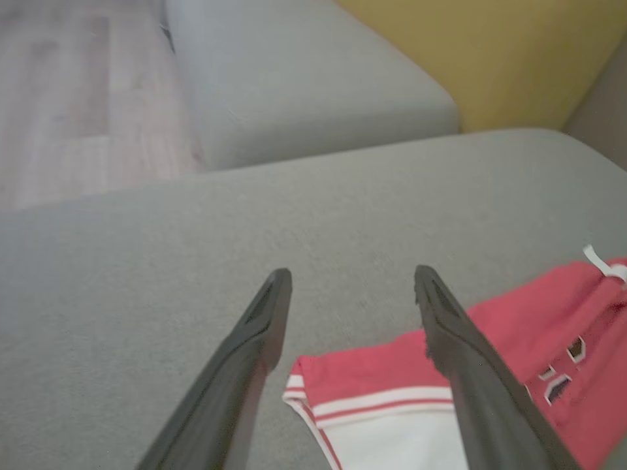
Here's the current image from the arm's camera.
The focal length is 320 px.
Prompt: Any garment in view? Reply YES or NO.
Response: YES.

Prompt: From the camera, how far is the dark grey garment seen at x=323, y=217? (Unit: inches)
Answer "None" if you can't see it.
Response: None

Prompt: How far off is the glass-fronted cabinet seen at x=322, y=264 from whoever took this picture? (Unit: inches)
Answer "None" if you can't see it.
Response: None

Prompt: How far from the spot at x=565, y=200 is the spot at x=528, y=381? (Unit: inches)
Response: 12.7

